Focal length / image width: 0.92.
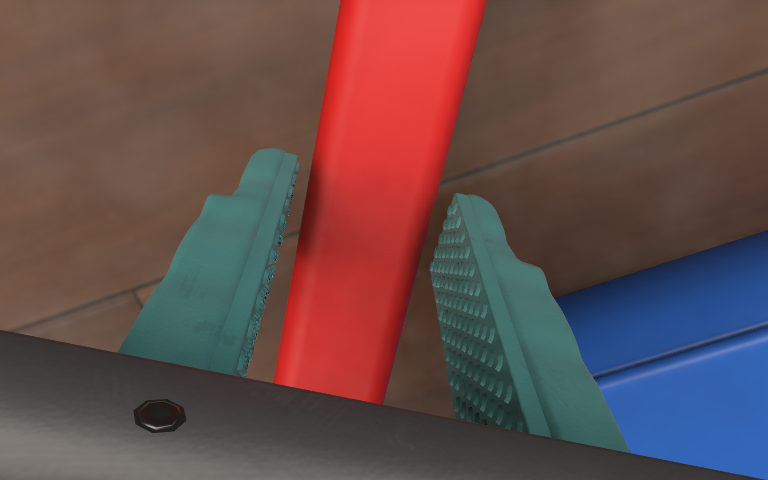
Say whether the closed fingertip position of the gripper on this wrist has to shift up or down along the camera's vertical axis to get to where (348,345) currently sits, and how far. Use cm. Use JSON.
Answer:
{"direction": "down", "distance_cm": 3.5}

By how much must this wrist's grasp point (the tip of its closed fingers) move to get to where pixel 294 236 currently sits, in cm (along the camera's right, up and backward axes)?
(-3.0, -0.5, -8.3)

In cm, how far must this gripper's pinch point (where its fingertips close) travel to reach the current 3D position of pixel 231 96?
8.9

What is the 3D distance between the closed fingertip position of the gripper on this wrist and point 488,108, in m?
0.09

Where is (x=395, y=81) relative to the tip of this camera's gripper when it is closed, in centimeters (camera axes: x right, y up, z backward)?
(0.7, 3.0, 2.3)

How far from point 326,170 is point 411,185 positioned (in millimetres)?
21

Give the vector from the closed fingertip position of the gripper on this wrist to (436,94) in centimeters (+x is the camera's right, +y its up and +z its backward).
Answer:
(1.7, 2.7, 2.1)

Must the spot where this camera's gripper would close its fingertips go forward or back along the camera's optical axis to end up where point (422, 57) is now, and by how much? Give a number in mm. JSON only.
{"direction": "back", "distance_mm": 25}

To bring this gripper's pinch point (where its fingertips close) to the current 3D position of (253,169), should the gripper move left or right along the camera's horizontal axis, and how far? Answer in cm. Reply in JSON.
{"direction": "left", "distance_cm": 2.5}

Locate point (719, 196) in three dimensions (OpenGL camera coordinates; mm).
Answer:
(126, 16, -266)

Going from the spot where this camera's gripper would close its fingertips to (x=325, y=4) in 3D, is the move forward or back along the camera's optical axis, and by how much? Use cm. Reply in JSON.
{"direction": "forward", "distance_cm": 4.9}

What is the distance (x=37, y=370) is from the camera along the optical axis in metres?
0.07

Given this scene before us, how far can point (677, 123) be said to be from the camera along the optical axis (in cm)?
25.4

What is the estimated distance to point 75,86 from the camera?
0.800 feet

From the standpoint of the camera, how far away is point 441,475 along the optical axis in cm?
6.9

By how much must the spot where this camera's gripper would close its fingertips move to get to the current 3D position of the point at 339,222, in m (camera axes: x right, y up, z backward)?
(-0.007, -0.002, 0.009)

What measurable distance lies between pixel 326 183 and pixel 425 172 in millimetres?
24

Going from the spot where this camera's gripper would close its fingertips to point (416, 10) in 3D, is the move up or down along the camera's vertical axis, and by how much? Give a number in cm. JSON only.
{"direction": "up", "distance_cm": 4.4}

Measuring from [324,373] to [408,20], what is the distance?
0.10 metres

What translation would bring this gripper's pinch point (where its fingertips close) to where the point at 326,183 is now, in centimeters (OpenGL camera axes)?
(-1.0, 0.7, 1.2)
